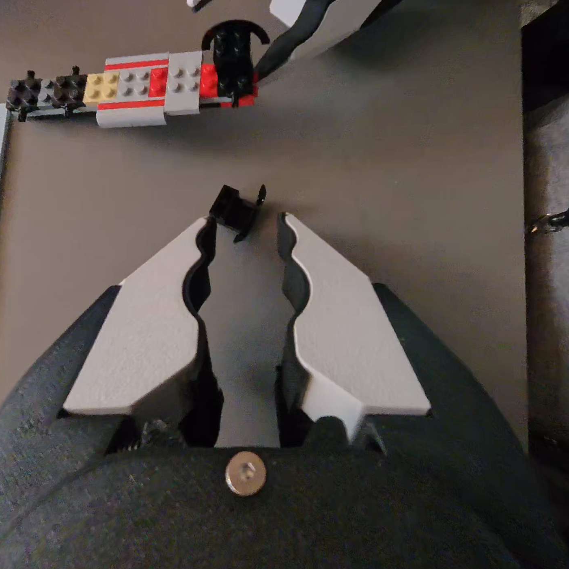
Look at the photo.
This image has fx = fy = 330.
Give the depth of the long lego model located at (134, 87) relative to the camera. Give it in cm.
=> 13.7 cm, roughly.
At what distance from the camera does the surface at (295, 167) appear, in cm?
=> 16.9 cm.
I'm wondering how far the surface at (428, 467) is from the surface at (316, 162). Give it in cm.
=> Close to 14.7 cm.
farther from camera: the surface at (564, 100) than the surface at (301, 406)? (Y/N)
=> Y
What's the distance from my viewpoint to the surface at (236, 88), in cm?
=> It's about 13.5 cm away.
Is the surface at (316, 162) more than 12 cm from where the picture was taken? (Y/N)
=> Y
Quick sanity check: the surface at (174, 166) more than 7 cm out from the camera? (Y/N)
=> Y
